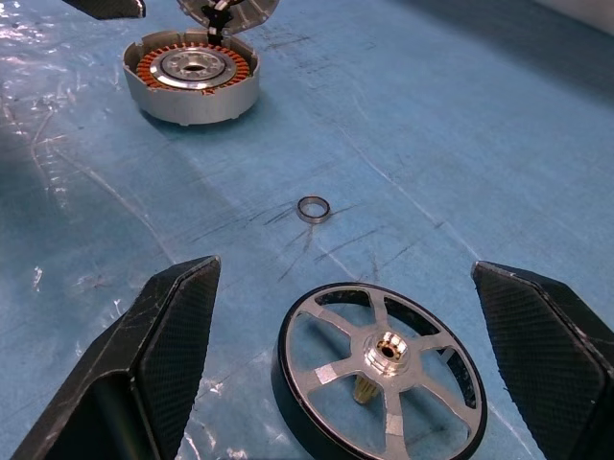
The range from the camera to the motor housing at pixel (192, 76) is 260 millimetres.
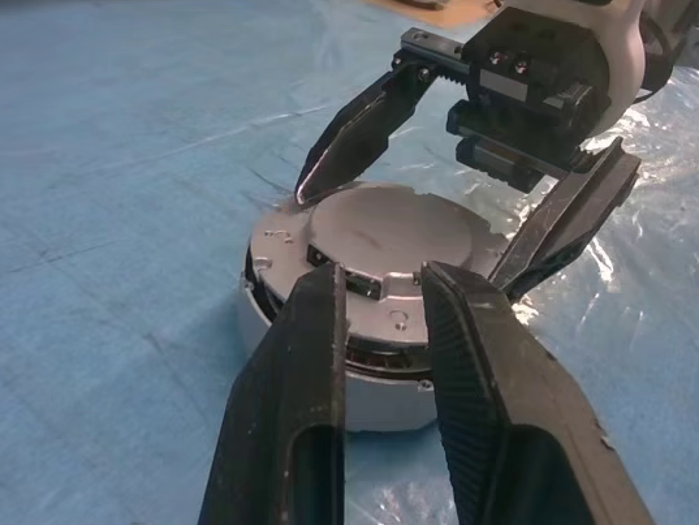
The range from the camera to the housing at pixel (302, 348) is 71 millimetres.
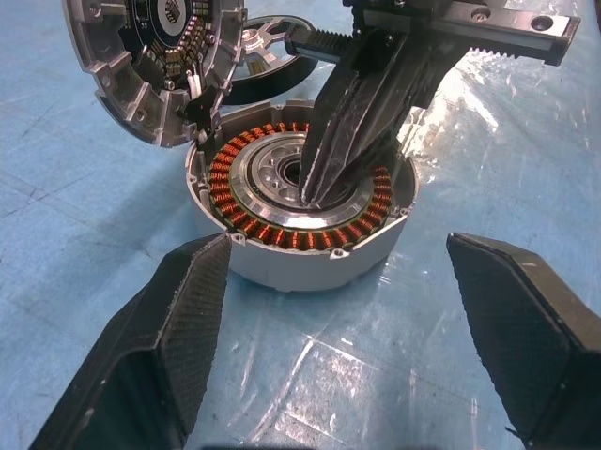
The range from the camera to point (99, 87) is 95 millimetres.
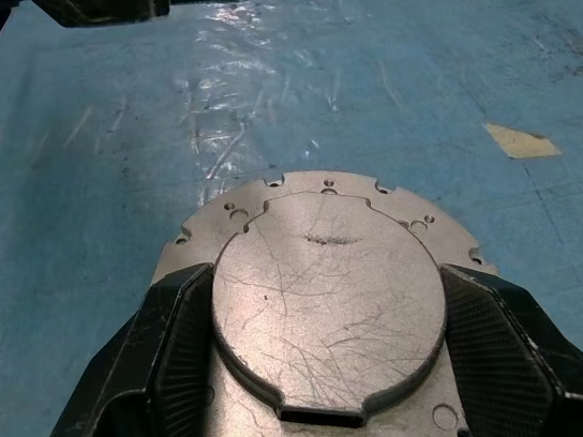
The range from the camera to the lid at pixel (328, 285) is 94 millimetres.
